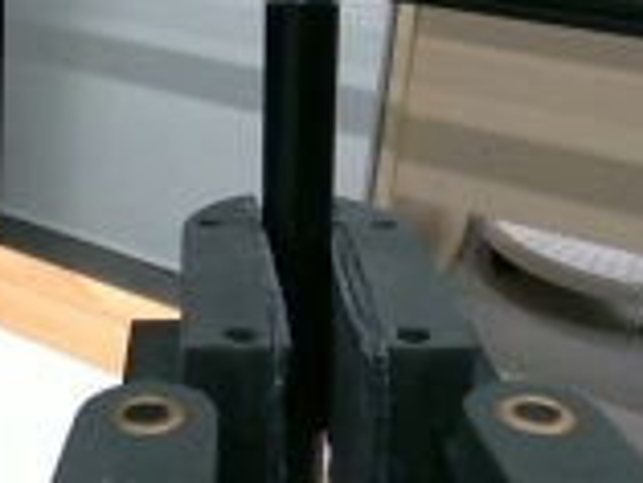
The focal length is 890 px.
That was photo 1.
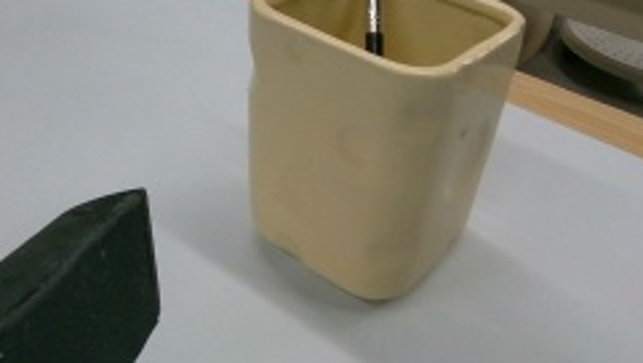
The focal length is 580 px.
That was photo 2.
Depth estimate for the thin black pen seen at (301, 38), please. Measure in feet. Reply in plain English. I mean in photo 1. Looks like 0.3 feet.
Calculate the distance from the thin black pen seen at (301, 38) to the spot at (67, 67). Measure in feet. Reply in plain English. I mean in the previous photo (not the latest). They're about 5.4 feet apart.
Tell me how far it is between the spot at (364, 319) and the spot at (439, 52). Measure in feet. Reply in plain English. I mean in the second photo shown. Around 0.4 feet.
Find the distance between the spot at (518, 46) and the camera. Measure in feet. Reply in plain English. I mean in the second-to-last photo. Roughly 4.2 feet.
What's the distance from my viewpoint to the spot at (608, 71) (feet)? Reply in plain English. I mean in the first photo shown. Somewhere near 4.1 feet.
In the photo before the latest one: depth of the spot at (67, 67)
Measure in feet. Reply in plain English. About 5.3 feet.
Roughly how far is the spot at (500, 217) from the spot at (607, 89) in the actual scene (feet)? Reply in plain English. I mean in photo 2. Straight line: 5.5 feet.
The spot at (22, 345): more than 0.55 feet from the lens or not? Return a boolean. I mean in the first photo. True
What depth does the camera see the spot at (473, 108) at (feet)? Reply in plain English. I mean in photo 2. The camera is 0.6 feet from the spot at (473, 108).
